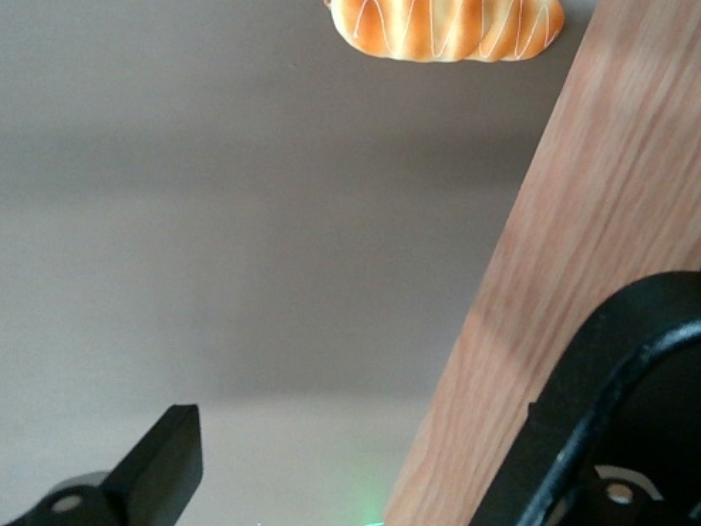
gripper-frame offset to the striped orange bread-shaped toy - Right by 37 mm, then up by 138 mm, then forward by 145 mm
